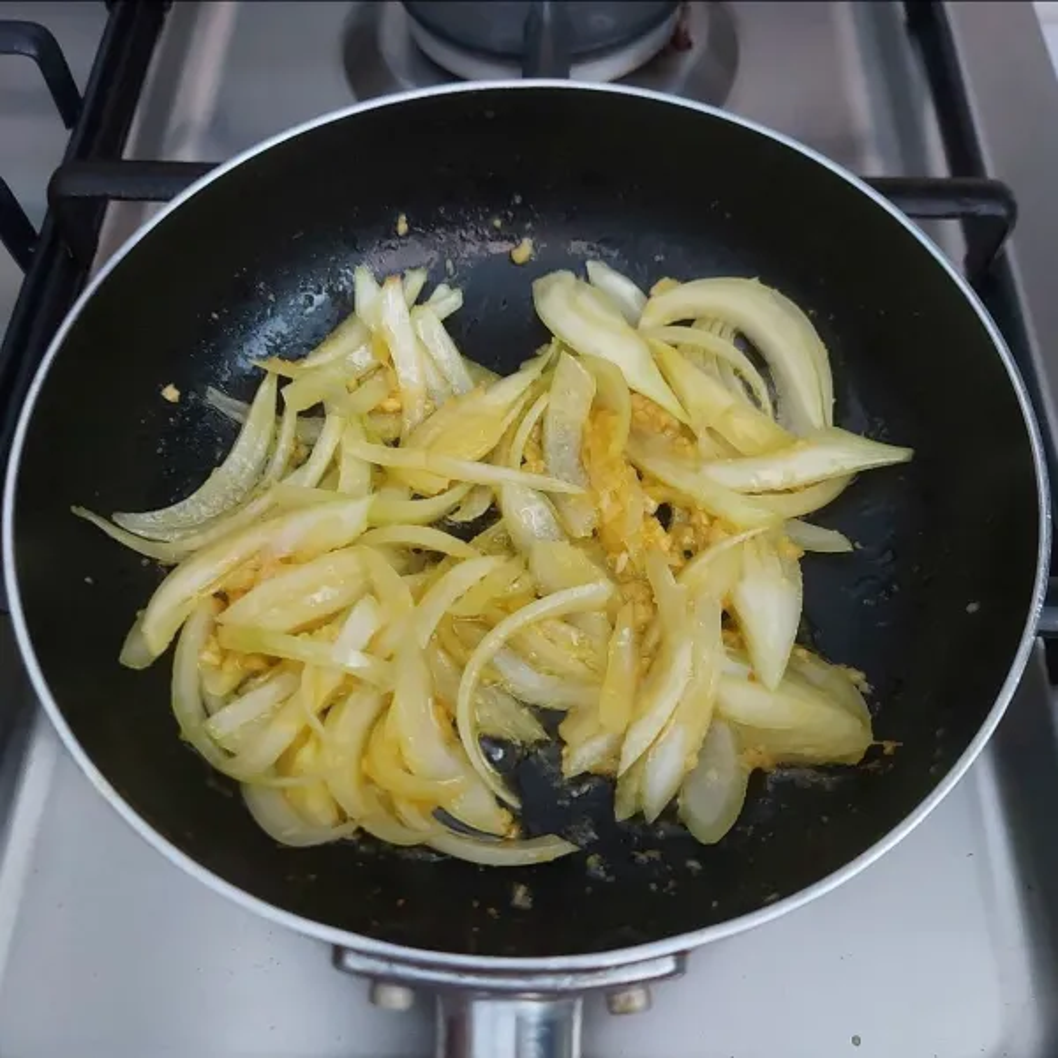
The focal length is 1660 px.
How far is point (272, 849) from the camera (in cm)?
35.8
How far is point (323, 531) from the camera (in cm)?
39.2
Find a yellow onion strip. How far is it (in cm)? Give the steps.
Position in the image: (498, 642)
Endpoints: (457, 729), (588, 584)
Apparent size = √((588 - 457)² + (729 - 584)²) = 195 px
Real size ≈ 4.5 cm
Distance from the camera = focal length × real size / apparent size = 1660 × 4.5 / 195 = 38.3 cm
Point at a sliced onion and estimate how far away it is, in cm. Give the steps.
Position in the image: (240, 551)
Endpoints: (141, 619), (365, 499)
Apparent size = √((365 - 141)² + (619 - 499)²) = 254 px
Real size ≈ 6.0 cm
Distance from the camera = focal length × real size / apparent size = 1660 × 6.0 / 254 = 39.2 cm
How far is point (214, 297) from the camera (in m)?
0.426
